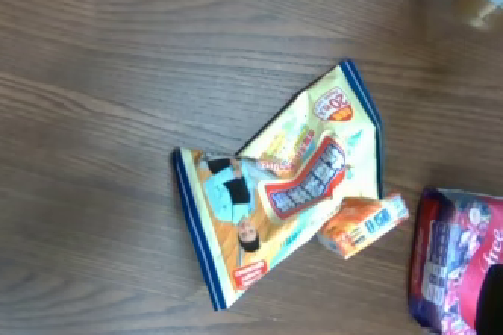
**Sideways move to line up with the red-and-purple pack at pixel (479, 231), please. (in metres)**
0.241 metres to the right.

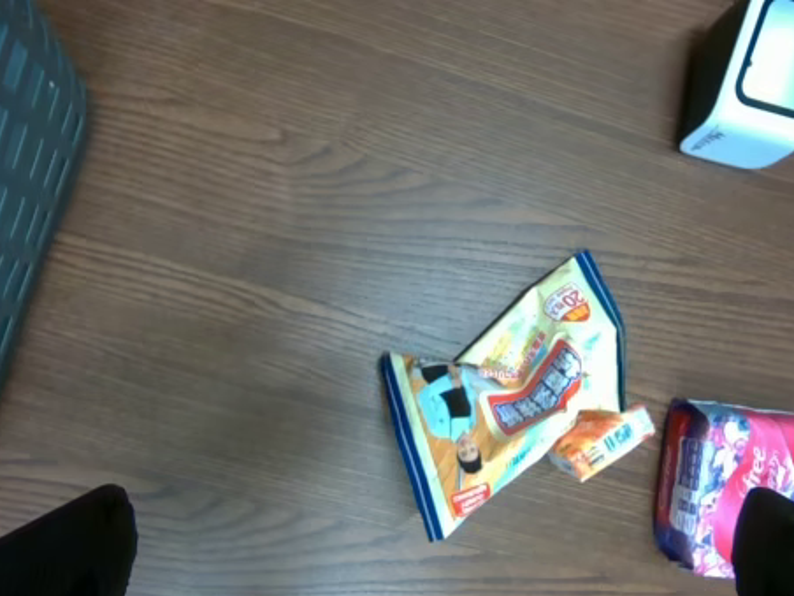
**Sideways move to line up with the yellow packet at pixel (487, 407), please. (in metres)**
0.045 metres to the right.

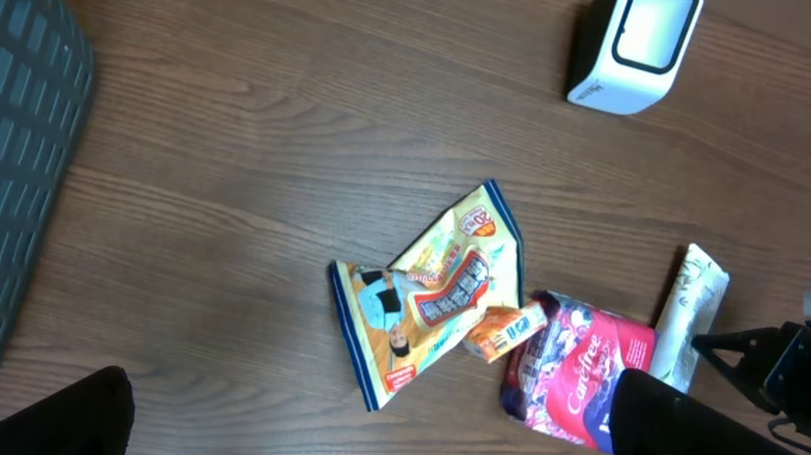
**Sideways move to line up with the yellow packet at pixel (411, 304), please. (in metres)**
0.042 metres to the right.

